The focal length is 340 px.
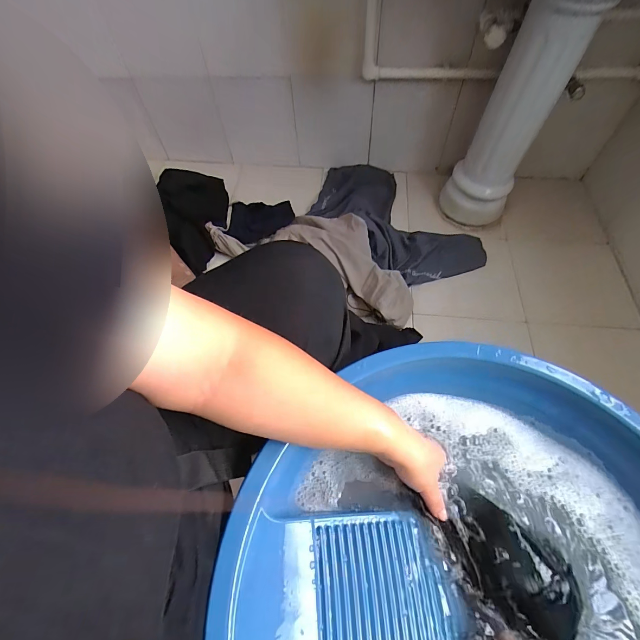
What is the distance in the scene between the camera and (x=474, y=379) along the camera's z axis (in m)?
0.419

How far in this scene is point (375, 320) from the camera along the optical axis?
0.880 meters

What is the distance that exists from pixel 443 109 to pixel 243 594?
1.226 metres

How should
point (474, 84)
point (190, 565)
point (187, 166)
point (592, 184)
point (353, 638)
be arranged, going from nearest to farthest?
point (190, 565), point (353, 638), point (474, 84), point (592, 184), point (187, 166)

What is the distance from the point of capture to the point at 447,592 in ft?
1.145

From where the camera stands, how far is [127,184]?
1.361 meters

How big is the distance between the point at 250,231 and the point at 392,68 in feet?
1.963

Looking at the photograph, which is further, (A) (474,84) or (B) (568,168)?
(B) (568,168)

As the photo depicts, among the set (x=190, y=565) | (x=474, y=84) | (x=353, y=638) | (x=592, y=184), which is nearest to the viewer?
(x=190, y=565)

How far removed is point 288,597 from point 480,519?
218mm

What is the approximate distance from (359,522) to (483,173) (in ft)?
3.149

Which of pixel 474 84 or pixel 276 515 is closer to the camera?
pixel 276 515

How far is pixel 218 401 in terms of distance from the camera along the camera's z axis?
277mm

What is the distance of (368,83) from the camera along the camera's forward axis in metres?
0.959

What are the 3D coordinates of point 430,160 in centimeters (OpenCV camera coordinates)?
(39.5, -57.1, 120.3)

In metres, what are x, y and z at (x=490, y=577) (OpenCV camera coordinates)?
(0.176, 0.266, 0.348)

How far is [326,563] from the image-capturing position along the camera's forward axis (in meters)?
0.331

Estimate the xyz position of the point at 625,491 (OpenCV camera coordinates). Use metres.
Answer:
(0.344, 0.193, 0.379)

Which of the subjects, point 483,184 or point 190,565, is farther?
point 483,184

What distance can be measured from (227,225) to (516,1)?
0.852 m

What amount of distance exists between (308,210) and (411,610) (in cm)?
102.8

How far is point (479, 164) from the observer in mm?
931

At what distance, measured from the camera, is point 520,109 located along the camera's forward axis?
2.596ft
